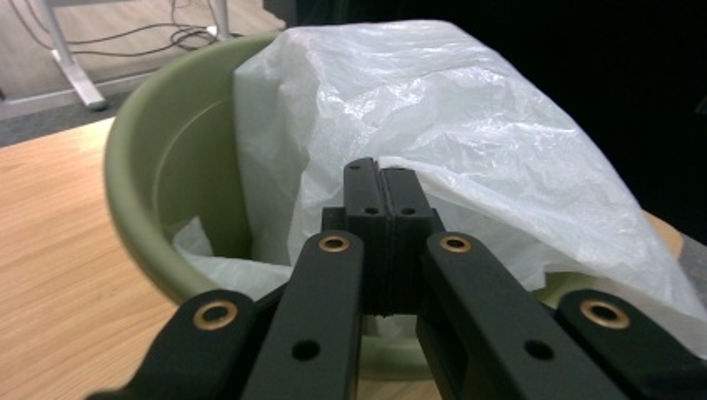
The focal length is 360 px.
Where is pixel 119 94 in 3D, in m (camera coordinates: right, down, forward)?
(-0.992, -0.449, 1.521)

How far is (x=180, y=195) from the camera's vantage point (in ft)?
0.64

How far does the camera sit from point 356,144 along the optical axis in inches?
5.72

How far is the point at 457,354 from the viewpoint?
71mm

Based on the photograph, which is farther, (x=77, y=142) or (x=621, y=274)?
(x=77, y=142)

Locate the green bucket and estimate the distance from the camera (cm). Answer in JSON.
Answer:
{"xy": [157, 159], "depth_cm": 16.9}

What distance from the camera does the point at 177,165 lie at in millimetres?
191

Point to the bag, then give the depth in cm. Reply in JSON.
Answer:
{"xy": [467, 125], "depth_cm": 15.7}

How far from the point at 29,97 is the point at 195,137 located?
1692 mm

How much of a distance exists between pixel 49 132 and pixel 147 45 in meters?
0.76

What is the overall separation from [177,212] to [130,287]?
162 mm

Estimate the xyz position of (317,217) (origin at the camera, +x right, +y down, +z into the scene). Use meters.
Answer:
(-0.014, 0.007, 0.145)

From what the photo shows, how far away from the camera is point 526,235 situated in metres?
0.12

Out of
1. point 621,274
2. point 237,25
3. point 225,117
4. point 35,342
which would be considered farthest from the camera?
point 237,25

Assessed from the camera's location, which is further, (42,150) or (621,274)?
(42,150)

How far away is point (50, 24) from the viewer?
4.653 ft

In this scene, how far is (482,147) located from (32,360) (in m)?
0.33

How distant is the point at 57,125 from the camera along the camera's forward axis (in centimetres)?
132.5

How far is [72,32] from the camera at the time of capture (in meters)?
1.80
